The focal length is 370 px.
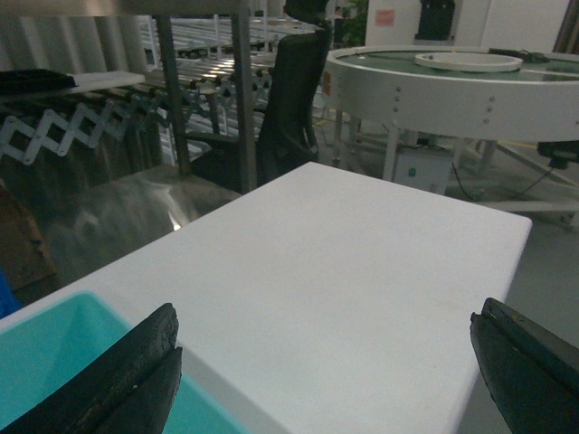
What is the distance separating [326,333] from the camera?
433mm

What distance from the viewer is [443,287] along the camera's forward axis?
50.6 centimetres

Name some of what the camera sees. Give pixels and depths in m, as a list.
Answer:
- blue box (53,361): 0.328 m

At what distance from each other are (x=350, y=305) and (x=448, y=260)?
19.0cm

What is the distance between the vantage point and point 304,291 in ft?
1.635

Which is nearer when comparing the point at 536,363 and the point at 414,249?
the point at 536,363

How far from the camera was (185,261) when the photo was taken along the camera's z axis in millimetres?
551

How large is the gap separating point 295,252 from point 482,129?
52.04 inches

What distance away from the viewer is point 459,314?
46.2 centimetres

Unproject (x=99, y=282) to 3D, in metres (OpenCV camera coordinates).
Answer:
(-0.273, 0.078, 0.503)

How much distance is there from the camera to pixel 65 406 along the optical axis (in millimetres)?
65

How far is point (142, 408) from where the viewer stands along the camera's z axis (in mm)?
82

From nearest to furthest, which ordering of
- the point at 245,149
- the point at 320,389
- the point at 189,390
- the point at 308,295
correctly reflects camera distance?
the point at 189,390
the point at 320,389
the point at 308,295
the point at 245,149

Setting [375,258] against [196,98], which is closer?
[375,258]

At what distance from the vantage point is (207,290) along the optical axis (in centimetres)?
49.6

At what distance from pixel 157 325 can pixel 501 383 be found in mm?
88

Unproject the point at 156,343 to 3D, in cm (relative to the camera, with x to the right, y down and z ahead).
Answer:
(-3.4, 2.8, 8.8)
